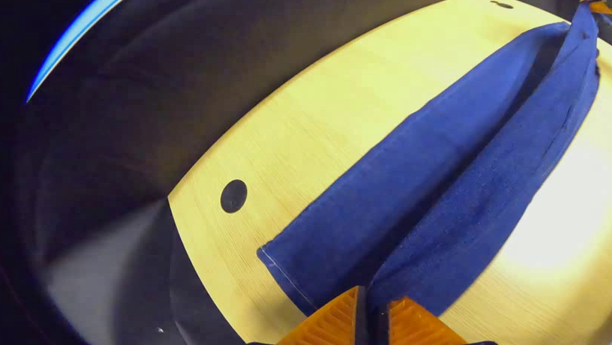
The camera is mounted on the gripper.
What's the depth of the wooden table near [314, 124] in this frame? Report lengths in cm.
33.0
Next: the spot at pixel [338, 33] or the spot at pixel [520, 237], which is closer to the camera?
spot at pixel [520, 237]
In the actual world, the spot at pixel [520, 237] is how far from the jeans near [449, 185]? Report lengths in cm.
10.2
